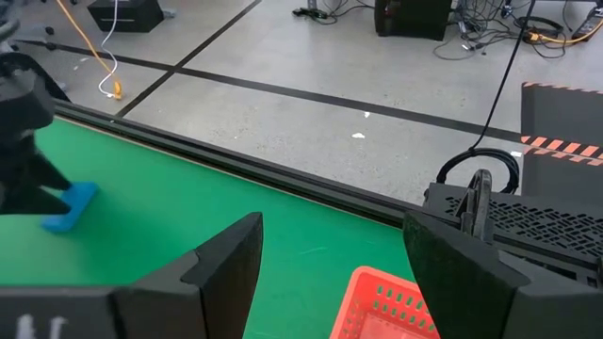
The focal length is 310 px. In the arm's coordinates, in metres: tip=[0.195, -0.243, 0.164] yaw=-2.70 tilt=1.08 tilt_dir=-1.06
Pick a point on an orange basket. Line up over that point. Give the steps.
Orange basket: pixel (383, 314)
Spot straight below the gripper: (341, 316)
Gap right in the picture ~ 0.031 m
Gap up in the picture ~ 0.013 m
Picture right, in the arm's axes = (cos(yaw), sin(yaw)) = (cos(-2.70), sin(-2.70)) = (-0.904, -0.427)
Picture up, in the arm's axes = (-sin(yaw), cos(yaw)) = (0.427, -0.904)
Move = gap right * picture right + gap up * picture up = 0.031 * (-0.904, -0.427) + 0.013 * (0.427, -0.904) = (-0.022, -0.025) m
Goal = tip + move = (0.195, -0.243) + (-0.022, -0.025) = (0.173, -0.268) m
Distance to move = sqrt((-0.022)**2 + (-0.025)**2) = 0.033 m
Lined up to begin with (within 0.02 m)? 0.033 >= 0.02, so no
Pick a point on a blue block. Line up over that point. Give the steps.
Blue block: pixel (78, 196)
Spot straight below the gripper: (341, 316)
Gap right in the picture ~ -0.304 m
Gap up in the picture ~ 0.156 m
Picture right, in the arm's axes = (cos(yaw), sin(yaw)) = (cos(-2.70), sin(-2.70)) = (-0.904, -0.427)
Picture up, in the arm's axes = (-sin(yaw), cos(yaw)) = (0.427, -0.904)
Move = gap right * picture right + gap up * picture up = -0.304 * (-0.904, -0.427) + 0.156 * (0.427, -0.904) = (0.341, -0.011) m
Goal = tip + move = (0.195, -0.243) + (0.341, -0.011) = (0.536, -0.254) m
Distance to move = sqrt(0.341**2 + (-0.011)**2) = 0.341 m
Lined up to begin with (within 0.02 m)? 0.341 >= 0.02, so no
